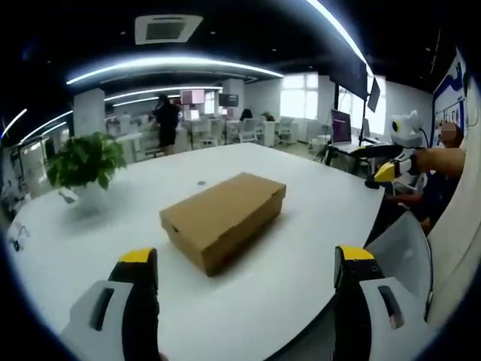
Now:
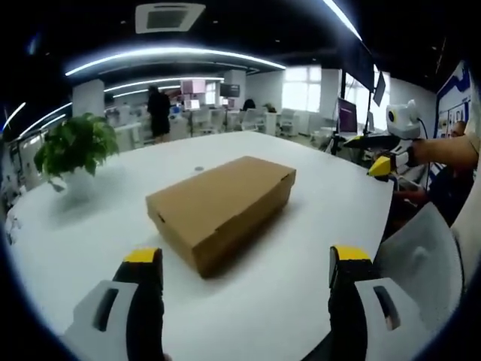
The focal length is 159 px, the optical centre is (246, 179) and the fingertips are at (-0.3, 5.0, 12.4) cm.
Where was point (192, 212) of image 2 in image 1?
[200, 224]
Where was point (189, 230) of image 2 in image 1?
[198, 237]
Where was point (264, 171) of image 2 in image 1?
[258, 187]
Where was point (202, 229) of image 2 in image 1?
[208, 236]
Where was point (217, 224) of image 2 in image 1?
[220, 232]
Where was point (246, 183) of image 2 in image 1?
[242, 198]
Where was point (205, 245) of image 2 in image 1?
[211, 249]
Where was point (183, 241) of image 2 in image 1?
[193, 246]
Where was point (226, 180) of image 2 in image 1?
[226, 197]
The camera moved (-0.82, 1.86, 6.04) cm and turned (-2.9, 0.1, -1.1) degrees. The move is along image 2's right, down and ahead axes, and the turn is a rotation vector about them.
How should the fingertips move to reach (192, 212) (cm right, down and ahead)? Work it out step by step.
Match in image 1: (200, 224)
Lens distortion: small
With the camera's turn undone = (200, 224) rotated by (2.9, -0.1, 1.1) degrees = (200, 215)
Parallax in x = 200 − 192 = 8 px, too small to triangulate
Estimated depth ≈ 22.2 cm
Right of the camera ≈ -7.9 cm
Down from the camera ≈ 4.9 cm
From the fingertips = (right, down, depth) − fingertips = (-7.9, 4.9, 22.2) − (-0.3, 5.0, 12.4) = (-7.6, -0.1, 9.8) cm
Between the fingers? no
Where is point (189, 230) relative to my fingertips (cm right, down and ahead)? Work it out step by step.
Match in image 1: (198, 237)
Lens distortion: small
With the camera's turn undone = (198, 237) rotated by (2.9, -0.1, 1.1) degrees = (197, 227)
Parallax in x = 197 − 189 = 8 px, too small to triangulate
Estimated depth ≈ 18.8 cm
Right of the camera ≈ -7.4 cm
Down from the camera ≈ 6.6 cm
From the fingertips = (right, down, depth) − fingertips = (-7.4, 6.6, 18.8) − (-0.3, 5.0, 12.4) = (-7.1, 1.6, 6.4) cm
Between the fingers? no
